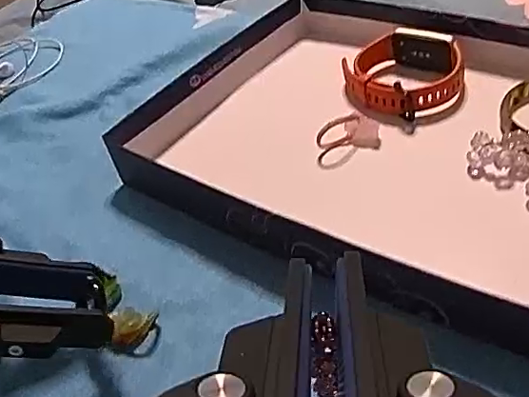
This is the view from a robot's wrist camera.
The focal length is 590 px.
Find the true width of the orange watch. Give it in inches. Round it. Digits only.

3

